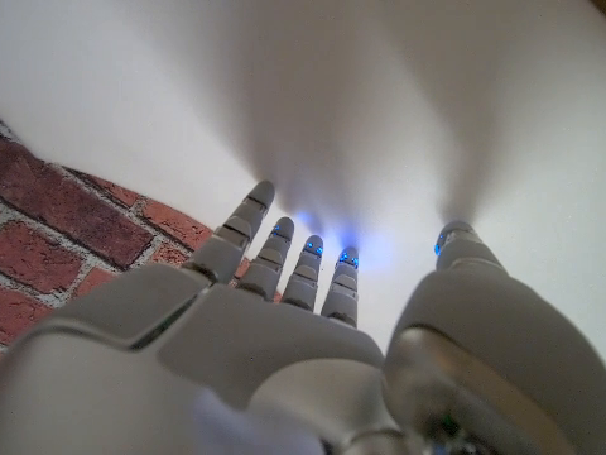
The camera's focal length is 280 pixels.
### Point 33,238: less than 50 centimetres from camera? Answer yes or no.
Yes

### What distance is point 19,221 from the camera at?
It's roughly 34.7 centimetres from the lens.

### What depth does the camera see point 23,195 at?
Its depth is about 34.5 centimetres.

### So how far away from us is point 27,194 in this picture?
The camera is 34.6 centimetres from point 27,194.

### Estimate the distance from the camera to point 91,255.
About 37.1 centimetres from the camera.

### Tell me how far it is between point 163,228 and point 23,195.
Around 14.5 centimetres.

### Report the depth value at point 163,228.
Looks like 39.2 centimetres.

### What is the depth value of point 183,258?
Maybe 40.5 centimetres.

